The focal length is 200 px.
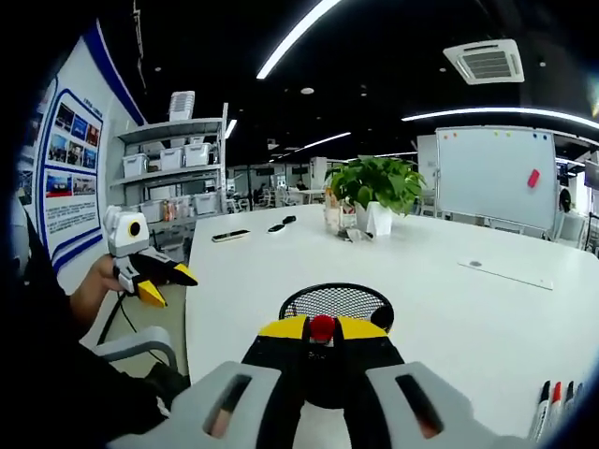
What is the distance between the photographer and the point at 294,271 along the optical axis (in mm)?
447

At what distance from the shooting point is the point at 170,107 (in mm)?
1593

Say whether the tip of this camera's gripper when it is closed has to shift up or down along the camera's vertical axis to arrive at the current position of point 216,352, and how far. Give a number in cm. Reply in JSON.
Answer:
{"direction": "down", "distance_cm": 10.5}

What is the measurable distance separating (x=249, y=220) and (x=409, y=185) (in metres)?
0.951

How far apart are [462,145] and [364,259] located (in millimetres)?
1134

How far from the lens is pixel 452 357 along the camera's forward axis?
6.01 inches

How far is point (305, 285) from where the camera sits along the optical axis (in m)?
0.379

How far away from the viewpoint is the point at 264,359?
0.065 meters

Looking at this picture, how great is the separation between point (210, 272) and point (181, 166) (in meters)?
1.994

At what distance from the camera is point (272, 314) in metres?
0.287

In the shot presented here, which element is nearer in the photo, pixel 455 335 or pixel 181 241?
pixel 455 335

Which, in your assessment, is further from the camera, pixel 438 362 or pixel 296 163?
pixel 296 163

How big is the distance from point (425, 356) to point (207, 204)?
2465 mm

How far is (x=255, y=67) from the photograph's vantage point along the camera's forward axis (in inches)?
80.80

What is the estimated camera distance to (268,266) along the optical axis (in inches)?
18.96

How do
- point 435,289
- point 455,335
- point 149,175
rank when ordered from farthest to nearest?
1. point 149,175
2. point 435,289
3. point 455,335

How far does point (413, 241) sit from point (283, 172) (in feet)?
18.743

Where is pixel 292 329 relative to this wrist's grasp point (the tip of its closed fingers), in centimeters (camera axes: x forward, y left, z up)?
(-3.6, 2.2, 0.3)

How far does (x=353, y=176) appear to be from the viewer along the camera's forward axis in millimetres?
664

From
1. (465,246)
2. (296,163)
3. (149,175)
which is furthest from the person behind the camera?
(296,163)

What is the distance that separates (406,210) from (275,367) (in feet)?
2.358

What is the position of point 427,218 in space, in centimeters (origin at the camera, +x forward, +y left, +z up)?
(101.7, -66.0, 5.9)

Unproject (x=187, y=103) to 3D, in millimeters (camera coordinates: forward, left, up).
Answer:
(1702, 1573, 1560)

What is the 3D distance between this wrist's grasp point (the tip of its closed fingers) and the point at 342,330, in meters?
0.035

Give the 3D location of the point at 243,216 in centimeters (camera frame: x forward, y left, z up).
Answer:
(136.6, 50.8, 8.7)

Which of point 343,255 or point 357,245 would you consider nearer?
point 343,255

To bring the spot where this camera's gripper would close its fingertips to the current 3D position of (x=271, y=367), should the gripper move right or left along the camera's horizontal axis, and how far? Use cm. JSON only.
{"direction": "left", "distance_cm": 2.7}
